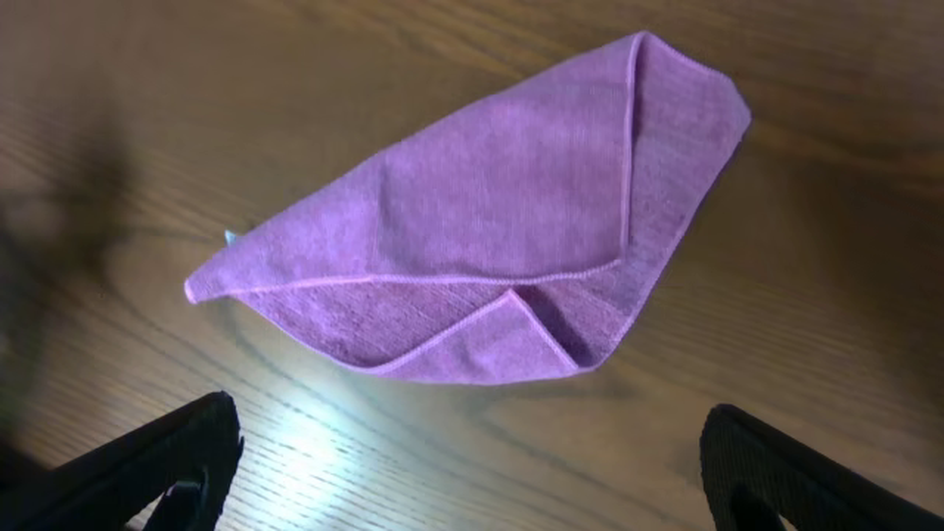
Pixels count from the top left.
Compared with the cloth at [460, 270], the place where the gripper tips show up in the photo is lower.
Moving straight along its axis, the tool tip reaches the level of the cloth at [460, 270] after 9 inches.
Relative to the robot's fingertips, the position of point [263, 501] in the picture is lower.
